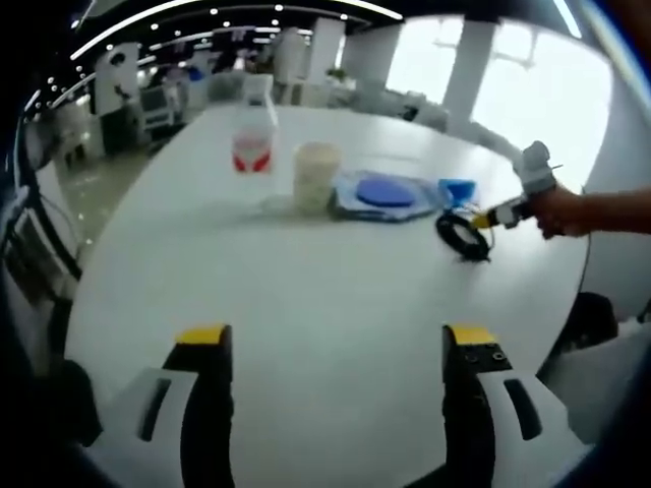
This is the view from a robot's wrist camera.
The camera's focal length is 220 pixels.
### Compute the depth of the spot at pixel <402, 136> in camera coordinates. I need it in cm.
Estimated at 74.5 cm.

### Is it the case that the spot at pixel <191, 110> is closer to the camera than the white table at <305, 295>? True or false?
false

### Estimate depth: the bottle at <253, 140>. I need it in cm.
Somewhere near 21.2 cm.

### The spot at pixel <378, 236> closer than the spot at pixel <360, 386>? True or false?
false

### Along the viewing direction, how far away is the spot at pixel <348, 55> (cm)?
358.8 cm.

### Camera distance of the spot at pixel <466, 305> (cm)?
Maybe 22.0 cm.

